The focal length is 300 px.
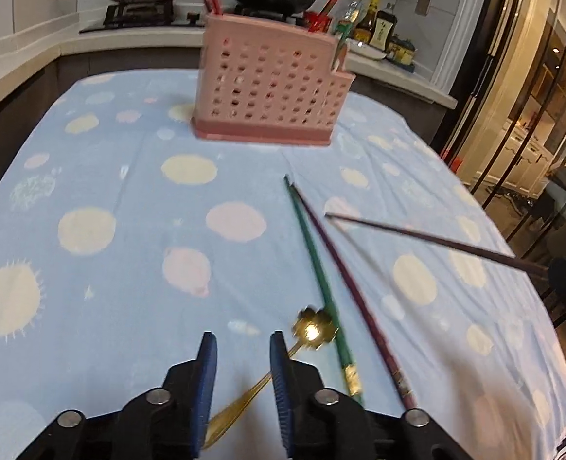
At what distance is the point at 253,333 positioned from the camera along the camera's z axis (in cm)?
18.1

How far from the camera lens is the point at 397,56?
3.534ft

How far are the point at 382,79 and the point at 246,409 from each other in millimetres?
983

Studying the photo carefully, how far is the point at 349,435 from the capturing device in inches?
2.31

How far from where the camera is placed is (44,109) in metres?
0.51

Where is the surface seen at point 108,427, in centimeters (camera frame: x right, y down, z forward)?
(-4.6, 5.3, 5.7)

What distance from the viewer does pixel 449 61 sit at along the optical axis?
93.7cm

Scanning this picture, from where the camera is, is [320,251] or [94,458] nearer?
[94,458]

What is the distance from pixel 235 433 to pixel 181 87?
478mm

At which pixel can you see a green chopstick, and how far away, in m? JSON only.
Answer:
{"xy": [322, 276], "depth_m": 0.228}

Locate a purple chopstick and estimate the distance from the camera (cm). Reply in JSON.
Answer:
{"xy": [357, 296], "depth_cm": 22.3}

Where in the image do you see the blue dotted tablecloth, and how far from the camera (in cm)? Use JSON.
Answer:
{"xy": [96, 180], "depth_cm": 23.9}

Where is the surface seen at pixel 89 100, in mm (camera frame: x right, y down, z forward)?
(-286, -211, 360)

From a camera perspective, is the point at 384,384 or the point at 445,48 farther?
the point at 445,48

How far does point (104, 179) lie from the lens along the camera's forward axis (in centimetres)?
24.3

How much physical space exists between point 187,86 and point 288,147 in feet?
0.72

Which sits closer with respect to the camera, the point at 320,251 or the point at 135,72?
the point at 320,251

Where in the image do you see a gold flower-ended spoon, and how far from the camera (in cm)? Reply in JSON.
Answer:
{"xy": [315, 328], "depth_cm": 18.8}

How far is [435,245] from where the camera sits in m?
0.31

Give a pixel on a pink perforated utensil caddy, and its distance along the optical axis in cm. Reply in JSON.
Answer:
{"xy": [271, 87], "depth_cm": 31.3}

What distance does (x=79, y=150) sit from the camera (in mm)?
265

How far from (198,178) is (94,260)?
0.13 m
